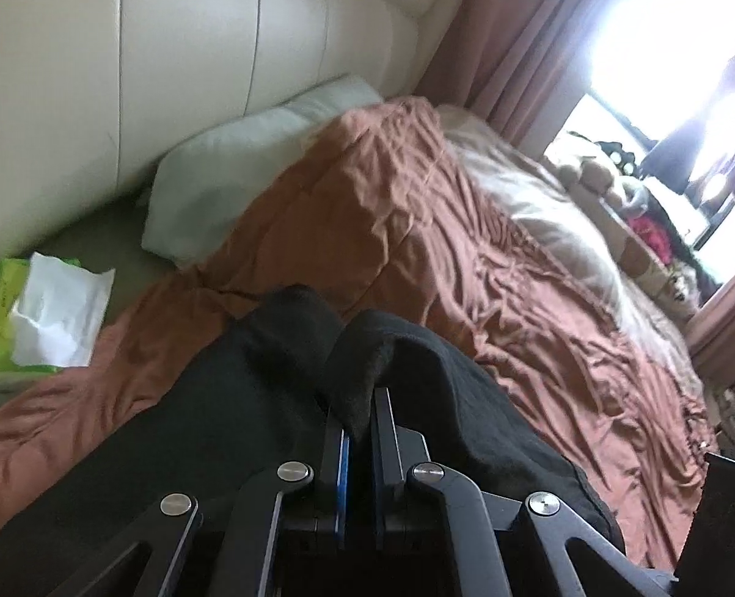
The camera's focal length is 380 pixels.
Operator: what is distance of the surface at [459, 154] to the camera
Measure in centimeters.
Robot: Looks like 88 centimeters.
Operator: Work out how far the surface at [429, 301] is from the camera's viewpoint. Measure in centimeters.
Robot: Close to 41 centimeters.
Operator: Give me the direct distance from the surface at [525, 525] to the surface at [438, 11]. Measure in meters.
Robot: My estimate is 1.45 meters.
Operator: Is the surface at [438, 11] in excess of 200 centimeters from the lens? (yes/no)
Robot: no
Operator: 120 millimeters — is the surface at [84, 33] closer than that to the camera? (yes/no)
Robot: no
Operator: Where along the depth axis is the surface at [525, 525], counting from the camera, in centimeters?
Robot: Approximately 6 centimeters.
